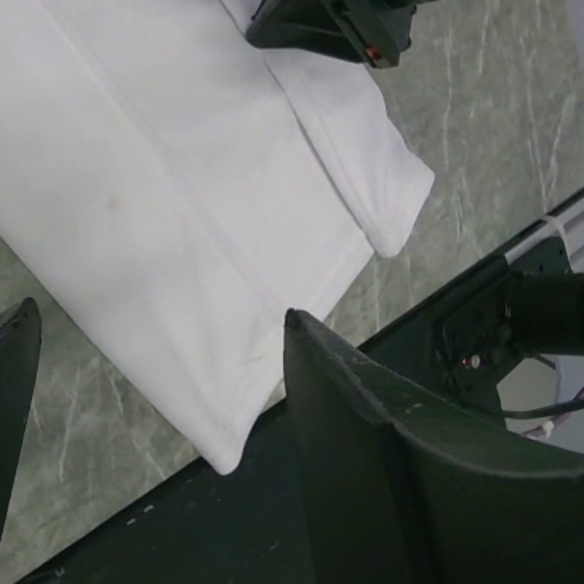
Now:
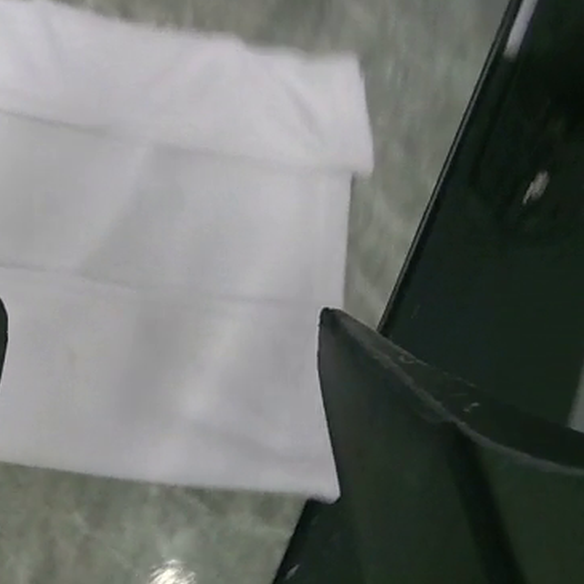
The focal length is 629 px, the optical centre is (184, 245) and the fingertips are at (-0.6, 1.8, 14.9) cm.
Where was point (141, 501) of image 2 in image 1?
[80, 363]
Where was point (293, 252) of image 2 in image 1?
[308, 269]
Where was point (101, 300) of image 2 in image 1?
[167, 182]
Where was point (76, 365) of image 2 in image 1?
[112, 211]
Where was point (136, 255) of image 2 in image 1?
[212, 174]
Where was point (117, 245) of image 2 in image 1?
[205, 155]
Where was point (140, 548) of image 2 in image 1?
[52, 399]
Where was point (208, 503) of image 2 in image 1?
[126, 406]
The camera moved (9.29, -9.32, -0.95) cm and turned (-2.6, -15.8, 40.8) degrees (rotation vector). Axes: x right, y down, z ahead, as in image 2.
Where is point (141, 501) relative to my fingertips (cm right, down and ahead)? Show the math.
Same point in image 1: (80, 363)
Lens distortion: small
Without the rotation = (80, 363) rotated by (2.6, 15.8, -40.8) degrees = (333, 316)
Parallax in x = 333 - 141 = 192 px
Pixels from centre = 333 - 184 = 149 px
Depth = (focal length × move right - pixels from centre × move ahead) / parallax = (629 × 9.29 - 149 × (-0.95)) / 192 = (5843.41 - (-141.55)) / 192 = 5984.96 / 192 = 31.2 cm
Right of the camera = (x - centre x) × depth / focal length = (141 - 184) × 31.2 / 629 = -2.1 cm
Down from the camera = (y - centre y) × depth / focal length = (501 - 245) × 31.2 / 629 = 12.7 cm
Offset = (right, down, depth) - fingertips = (-2.1, 12.7, 31.2) - (-0.6, 1.8, 14.9) = (-1.5, 10.9, 16.3) cm
Between the fingers? no
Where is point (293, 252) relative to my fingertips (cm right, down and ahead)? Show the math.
Same point in image 1: (308, 269)
Lens distortion: small
Without the rotation = (308, 269) rotated by (2.6, 15.8, -40.8) degrees = (462, 85)
Parallax in x = 462 - 293 = 169 px
Pixels from centre = 462 - 184 = 278 px
Depth = (focal length × move right - pixels from centre × move ahead) / parallax = (629 × 9.29 - 278 × (-0.95)) / 169 = (5843.41 - (-264.1)) / 169 = 6107.51 / 169 = 36.1 cm
Right of the camera = (x - centre x) × depth / focal length = (293 - 184) × 36.1 / 629 = 6.3 cm
Down from the camera = (y - centre y) × depth / focal length = (252 - 245) × 36.1 / 629 = 0.4 cm
Offset = (right, down, depth) - fingertips = (6.3, 0.4, 36.1) - (-0.6, 1.8, 14.9) = (6.9, -1.4, 21.2) cm
Between the fingers? no
